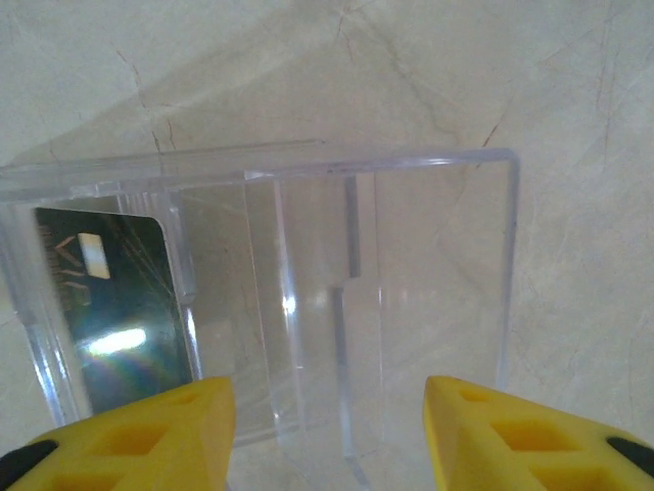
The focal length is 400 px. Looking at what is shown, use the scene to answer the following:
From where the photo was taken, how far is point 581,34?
148 millimetres

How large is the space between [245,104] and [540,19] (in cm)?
11.0

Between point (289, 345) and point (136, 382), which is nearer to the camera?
point (136, 382)

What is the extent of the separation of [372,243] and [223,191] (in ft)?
0.183

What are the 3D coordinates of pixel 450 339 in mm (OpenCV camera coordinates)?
(54, 39, 169)

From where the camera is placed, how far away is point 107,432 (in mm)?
68

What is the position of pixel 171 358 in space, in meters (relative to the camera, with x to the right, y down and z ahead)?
(-0.048, 0.035, 0.126)

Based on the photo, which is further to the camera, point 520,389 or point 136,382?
point 520,389

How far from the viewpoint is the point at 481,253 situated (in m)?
0.162

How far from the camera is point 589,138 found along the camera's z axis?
162mm

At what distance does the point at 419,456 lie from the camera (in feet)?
0.598

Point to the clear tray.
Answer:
(435, 256)

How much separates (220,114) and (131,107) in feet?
0.080

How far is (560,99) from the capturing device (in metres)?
0.153

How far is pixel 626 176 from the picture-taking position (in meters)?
0.173

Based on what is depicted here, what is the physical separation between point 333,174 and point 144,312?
7.3cm

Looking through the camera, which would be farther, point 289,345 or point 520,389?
point 520,389

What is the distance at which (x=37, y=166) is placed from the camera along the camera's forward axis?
4.33 inches
